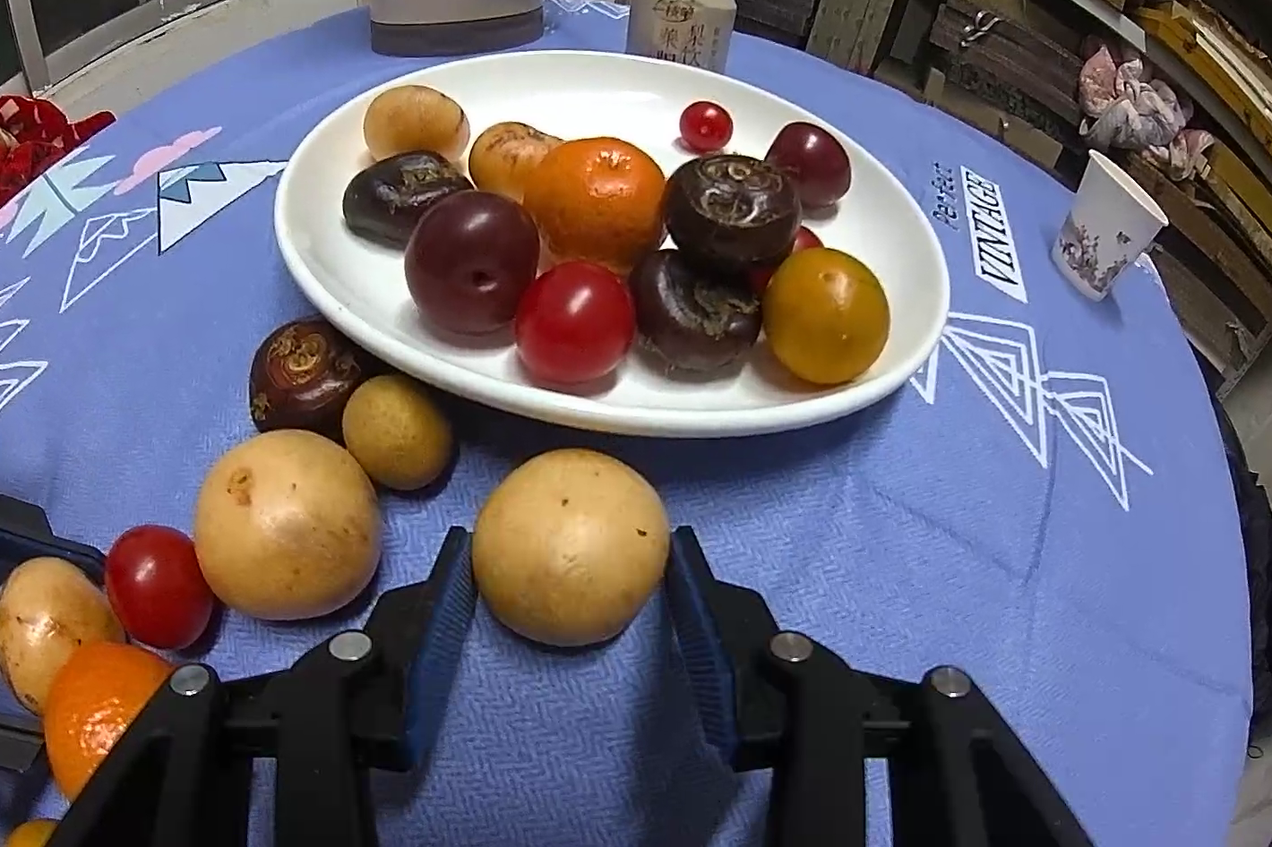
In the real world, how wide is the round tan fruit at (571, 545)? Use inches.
Approximately 1.5 inches
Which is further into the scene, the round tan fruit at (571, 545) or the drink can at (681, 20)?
The drink can
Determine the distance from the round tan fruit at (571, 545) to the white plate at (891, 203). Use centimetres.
Approximately 20.8 centimetres
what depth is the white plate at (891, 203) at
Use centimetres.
Approximately 20.1 centimetres
